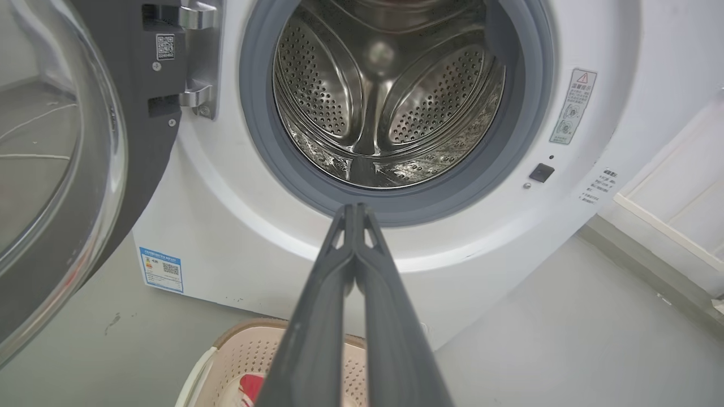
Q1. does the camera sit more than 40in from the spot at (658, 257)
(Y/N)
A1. Y

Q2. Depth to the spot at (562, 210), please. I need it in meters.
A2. It's roughly 0.355m from the lens.

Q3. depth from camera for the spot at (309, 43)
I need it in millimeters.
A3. I'd say 632mm.

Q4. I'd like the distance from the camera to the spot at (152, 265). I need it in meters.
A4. 0.475m from the camera.

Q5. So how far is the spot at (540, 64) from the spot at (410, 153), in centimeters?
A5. Approximately 48.5cm.

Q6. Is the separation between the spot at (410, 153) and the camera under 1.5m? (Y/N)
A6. Y

